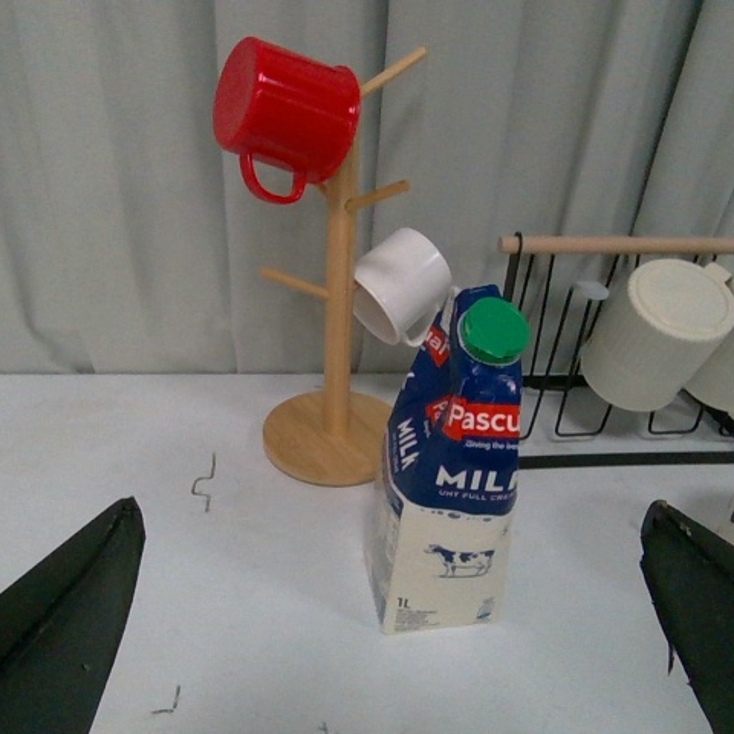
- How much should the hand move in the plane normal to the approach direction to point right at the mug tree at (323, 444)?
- Go 1.0 centimetres left and 23.4 centimetres down.
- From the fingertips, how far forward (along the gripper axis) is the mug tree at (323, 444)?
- 33.6 centimetres in the pointing direction.
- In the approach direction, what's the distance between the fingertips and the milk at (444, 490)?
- Approximately 15.4 centimetres.
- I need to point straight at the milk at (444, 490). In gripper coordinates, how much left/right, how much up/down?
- Go 5.0 centimetres right and 12.9 centimetres down.
